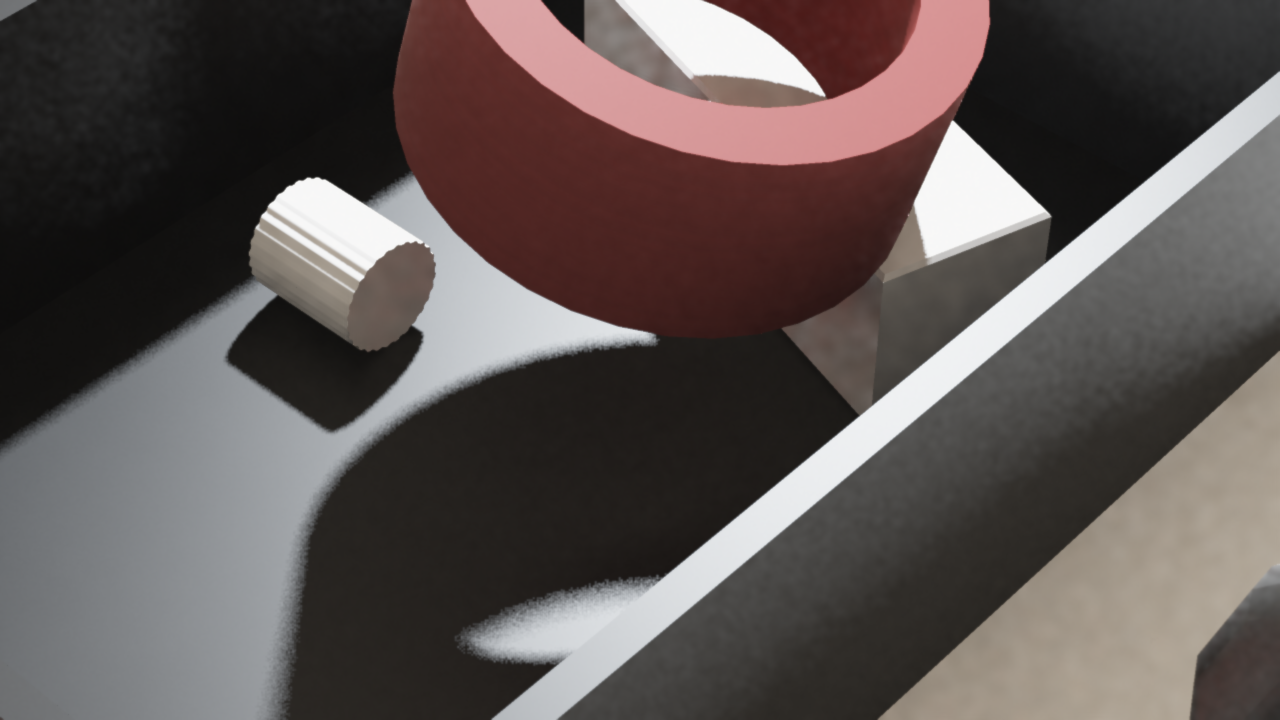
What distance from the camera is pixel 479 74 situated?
1.653 ft

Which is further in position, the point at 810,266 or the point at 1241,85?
the point at 1241,85

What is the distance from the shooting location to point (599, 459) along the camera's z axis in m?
0.57

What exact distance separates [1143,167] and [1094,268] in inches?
5.25

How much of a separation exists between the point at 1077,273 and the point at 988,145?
0.466 feet

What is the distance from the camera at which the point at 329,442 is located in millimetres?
571

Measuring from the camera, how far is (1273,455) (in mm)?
576

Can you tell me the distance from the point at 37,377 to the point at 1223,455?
236mm

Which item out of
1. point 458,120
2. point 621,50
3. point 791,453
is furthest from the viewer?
point 621,50

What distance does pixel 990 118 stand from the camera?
0.65 metres

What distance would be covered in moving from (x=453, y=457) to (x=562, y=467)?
0.070 feet

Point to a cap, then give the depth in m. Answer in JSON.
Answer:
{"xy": [342, 264], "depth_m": 0.576}

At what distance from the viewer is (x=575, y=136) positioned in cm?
49.5

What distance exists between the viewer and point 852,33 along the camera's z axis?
0.56 m

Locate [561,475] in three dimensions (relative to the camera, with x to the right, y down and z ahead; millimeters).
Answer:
(-15, 22, 566)

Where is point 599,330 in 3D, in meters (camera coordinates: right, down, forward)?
(-0.008, -0.006, 0.596)

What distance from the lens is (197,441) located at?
0.57m

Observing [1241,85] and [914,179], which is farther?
[1241,85]
